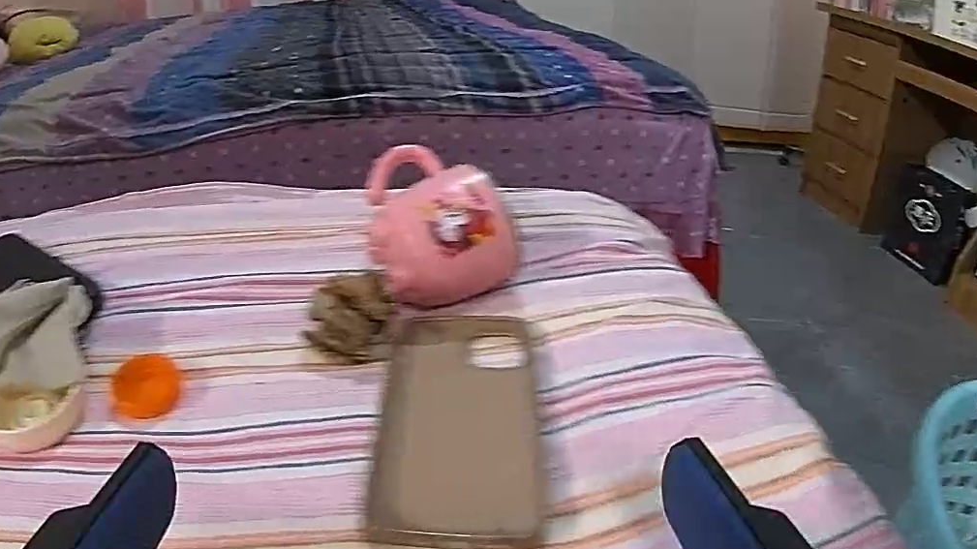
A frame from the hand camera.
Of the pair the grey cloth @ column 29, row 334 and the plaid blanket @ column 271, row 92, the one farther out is the plaid blanket.
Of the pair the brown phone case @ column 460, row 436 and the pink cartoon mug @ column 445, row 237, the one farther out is the pink cartoon mug.
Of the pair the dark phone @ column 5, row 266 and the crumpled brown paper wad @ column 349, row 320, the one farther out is the dark phone.
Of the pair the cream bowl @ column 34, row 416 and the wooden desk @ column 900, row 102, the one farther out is the wooden desk.
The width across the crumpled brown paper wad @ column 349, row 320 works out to 4 centimeters.
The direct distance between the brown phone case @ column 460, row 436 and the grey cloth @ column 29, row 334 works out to 24 centimeters.
